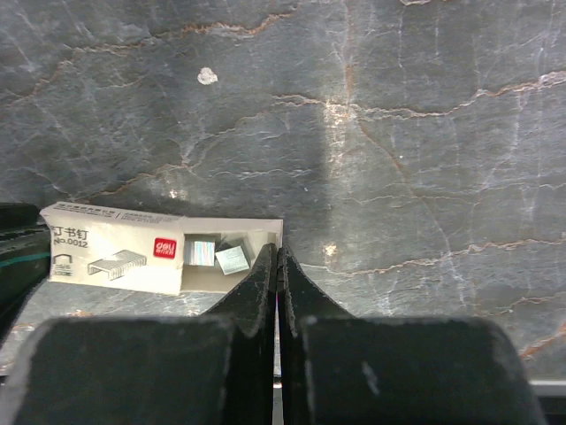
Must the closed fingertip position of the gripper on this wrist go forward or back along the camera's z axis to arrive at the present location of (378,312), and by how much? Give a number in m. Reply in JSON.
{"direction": "forward", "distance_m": 0.021}

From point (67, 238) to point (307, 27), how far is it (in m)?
0.122

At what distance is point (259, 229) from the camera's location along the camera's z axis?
0.150 m

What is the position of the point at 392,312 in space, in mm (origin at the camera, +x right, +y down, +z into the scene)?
(55, 49, 171)

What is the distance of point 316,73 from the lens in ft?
0.427

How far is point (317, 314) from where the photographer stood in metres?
0.079

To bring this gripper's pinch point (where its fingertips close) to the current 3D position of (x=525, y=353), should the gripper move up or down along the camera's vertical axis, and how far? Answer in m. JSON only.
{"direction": "down", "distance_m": 0.056}

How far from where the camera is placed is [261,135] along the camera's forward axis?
0.139m

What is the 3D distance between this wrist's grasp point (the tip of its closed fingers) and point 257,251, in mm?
10

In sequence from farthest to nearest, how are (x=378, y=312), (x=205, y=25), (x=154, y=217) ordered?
(x=378, y=312), (x=154, y=217), (x=205, y=25)

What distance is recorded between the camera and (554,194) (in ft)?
0.486

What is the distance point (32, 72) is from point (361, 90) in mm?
125

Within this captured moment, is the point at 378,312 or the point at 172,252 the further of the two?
the point at 378,312

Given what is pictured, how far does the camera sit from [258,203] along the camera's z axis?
0.489 feet

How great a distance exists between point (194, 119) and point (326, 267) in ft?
0.286

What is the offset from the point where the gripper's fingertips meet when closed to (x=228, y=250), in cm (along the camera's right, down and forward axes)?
(-2.1, -0.2, 0.3)

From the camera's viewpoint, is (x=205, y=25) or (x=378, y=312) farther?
(x=378, y=312)

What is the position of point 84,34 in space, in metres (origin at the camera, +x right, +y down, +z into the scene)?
(-0.072, -0.065, 0.125)

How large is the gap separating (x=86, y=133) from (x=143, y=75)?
34 mm

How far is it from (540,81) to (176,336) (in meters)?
0.160

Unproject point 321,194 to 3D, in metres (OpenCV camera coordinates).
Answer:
(0.017, -0.008, 0.148)

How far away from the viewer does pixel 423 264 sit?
6.32 inches

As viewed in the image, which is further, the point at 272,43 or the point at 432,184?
the point at 432,184

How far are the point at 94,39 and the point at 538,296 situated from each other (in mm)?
224

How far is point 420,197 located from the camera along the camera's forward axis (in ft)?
0.487

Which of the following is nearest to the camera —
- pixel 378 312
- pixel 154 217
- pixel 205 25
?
pixel 205 25

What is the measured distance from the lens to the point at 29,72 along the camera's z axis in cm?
13.0
